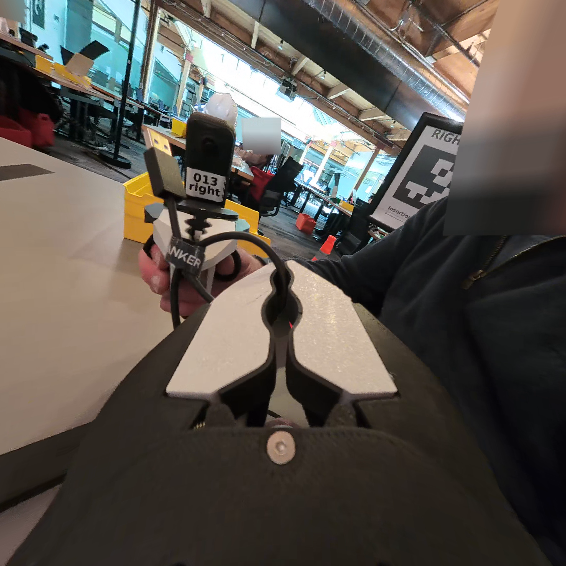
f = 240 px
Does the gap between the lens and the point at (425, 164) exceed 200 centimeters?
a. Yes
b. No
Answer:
b
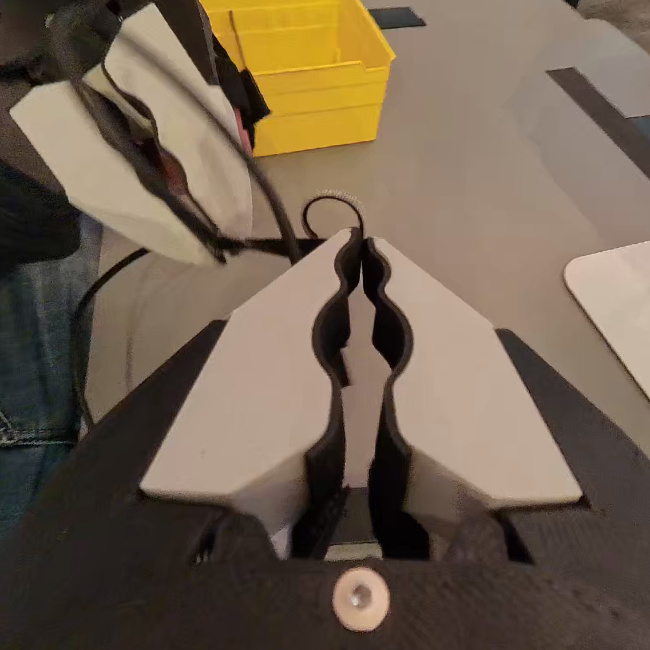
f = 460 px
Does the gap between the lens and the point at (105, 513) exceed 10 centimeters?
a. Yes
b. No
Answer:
b
